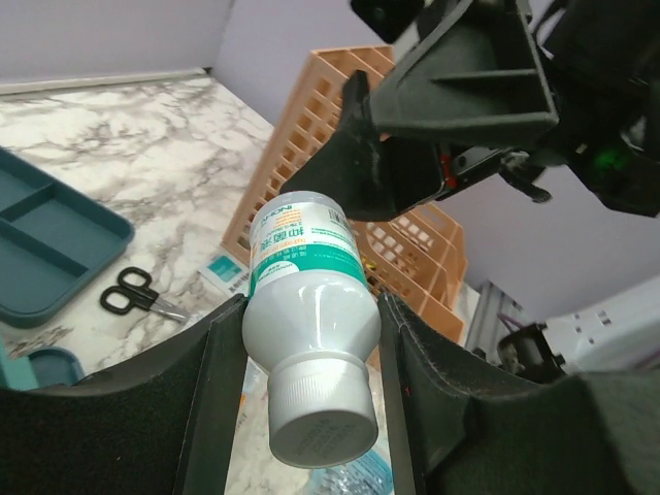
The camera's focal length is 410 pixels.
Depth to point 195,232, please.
Somewhere near 529 mm.
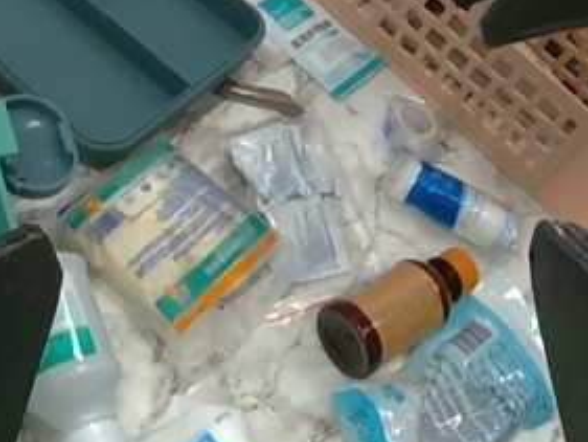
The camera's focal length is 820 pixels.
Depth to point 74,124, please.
Somewhere near 481 mm.
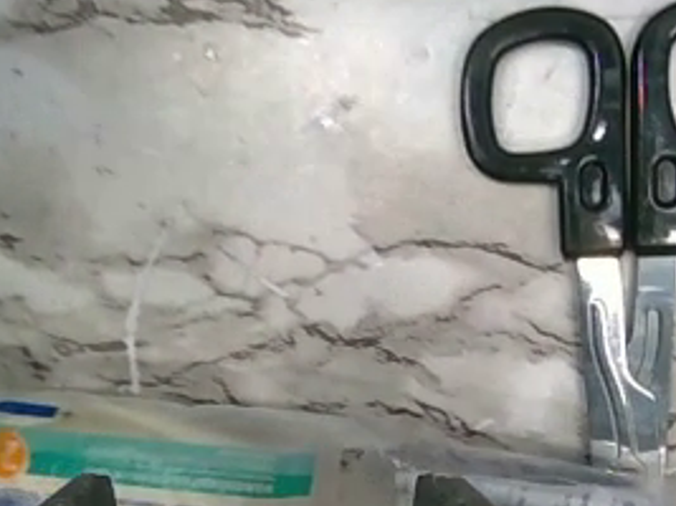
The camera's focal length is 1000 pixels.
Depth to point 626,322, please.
Somewhere near 197 mm.
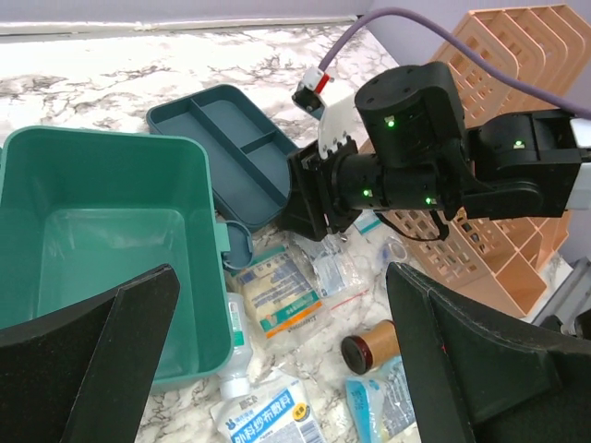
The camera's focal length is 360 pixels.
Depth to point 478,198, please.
Somewhere near 275 mm.
